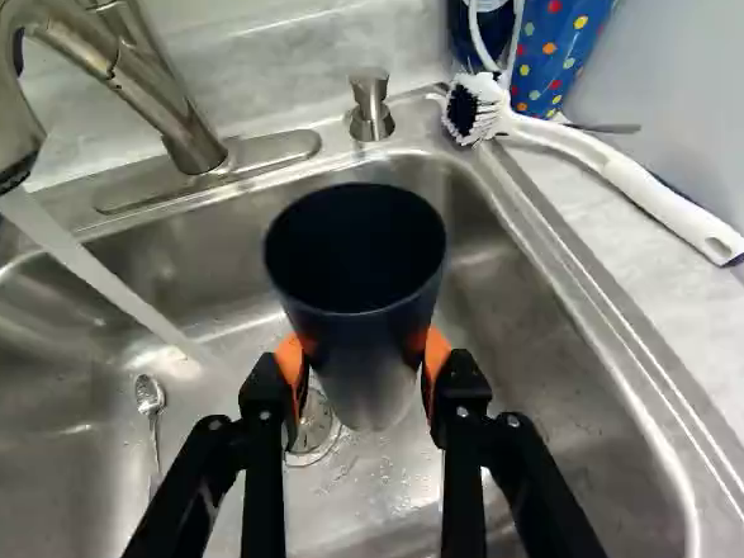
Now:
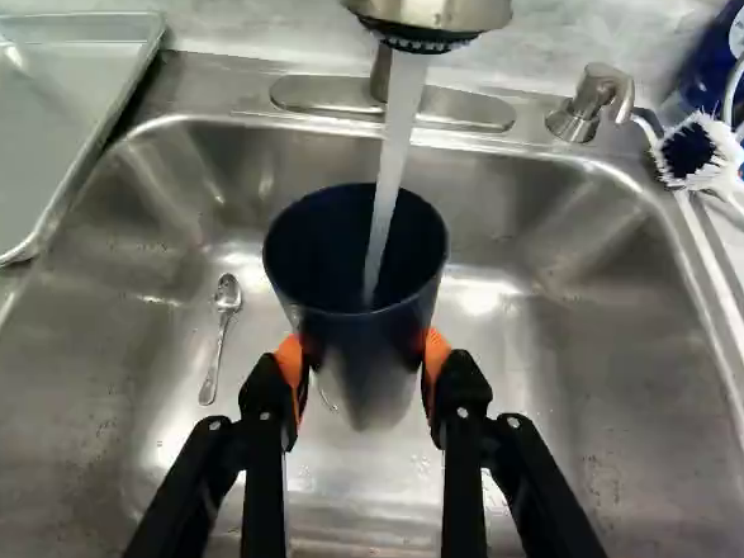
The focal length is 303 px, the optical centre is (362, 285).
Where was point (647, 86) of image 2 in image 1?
[431, 64]
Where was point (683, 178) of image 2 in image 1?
[468, 134]
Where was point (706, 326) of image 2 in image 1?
[528, 254]
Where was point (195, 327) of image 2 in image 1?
[125, 441]
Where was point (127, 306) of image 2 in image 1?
[38, 449]
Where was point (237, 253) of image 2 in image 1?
[144, 352]
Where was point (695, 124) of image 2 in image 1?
[458, 85]
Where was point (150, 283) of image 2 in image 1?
[57, 417]
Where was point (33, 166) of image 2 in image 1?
out of view
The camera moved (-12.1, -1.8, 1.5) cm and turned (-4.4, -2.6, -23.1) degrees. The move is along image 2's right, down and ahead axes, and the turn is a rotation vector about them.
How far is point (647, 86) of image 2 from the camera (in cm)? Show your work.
Same point in image 1: (431, 64)
Lens distortion: too large to triangulate
Estimated depth ≈ 34.9 cm
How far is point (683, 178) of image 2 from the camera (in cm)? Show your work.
Same point in image 1: (468, 134)
Lens distortion: too large to triangulate
Estimated depth ≈ 27.3 cm
